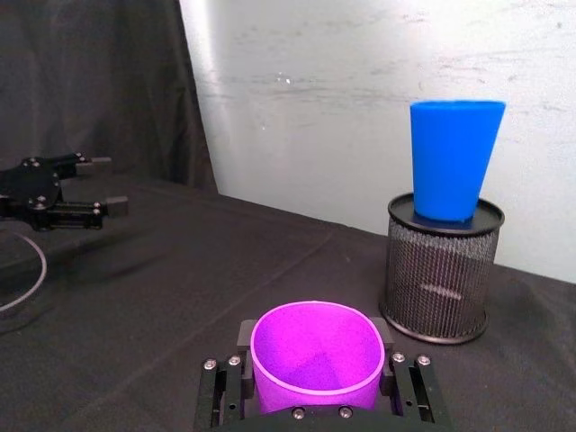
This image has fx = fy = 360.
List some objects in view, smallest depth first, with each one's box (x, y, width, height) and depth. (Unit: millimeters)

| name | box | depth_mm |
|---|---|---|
| blue cup | [410, 100, 96, 121] | 235 |
| black mesh container | [380, 194, 124, 150] | 264 |

